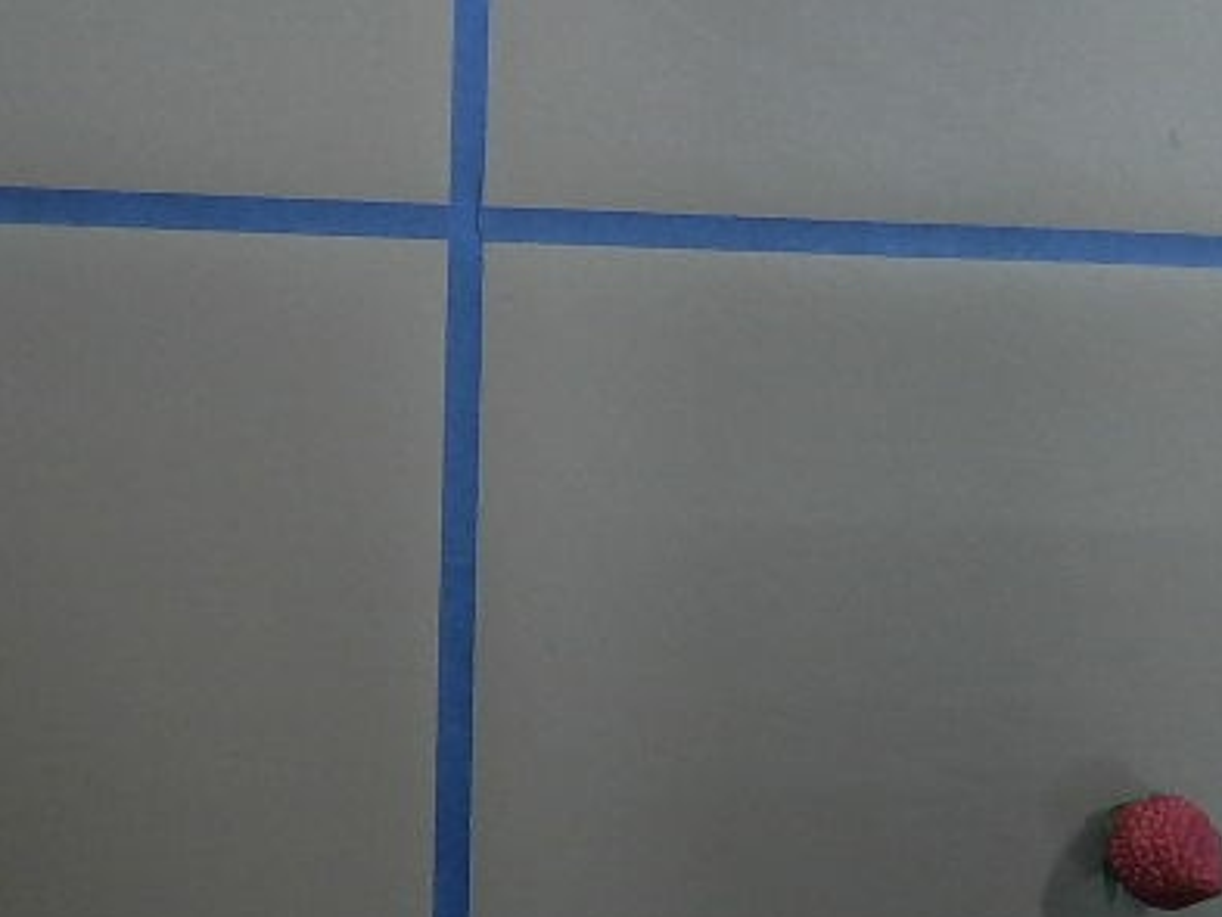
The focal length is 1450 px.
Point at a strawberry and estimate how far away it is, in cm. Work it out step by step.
Pixel: (1164, 843)
Endpoints: (1167, 797), (1167, 909)
Span in pixels = 909 - 797 = 112 px
True span ≈ 3.0 cm
Depth = focal length × true span / span in pixels = 1450 × 3.0 / 112 = 38.8 cm
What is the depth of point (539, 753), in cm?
40.0
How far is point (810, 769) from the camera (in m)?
0.407
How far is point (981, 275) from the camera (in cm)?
41.5
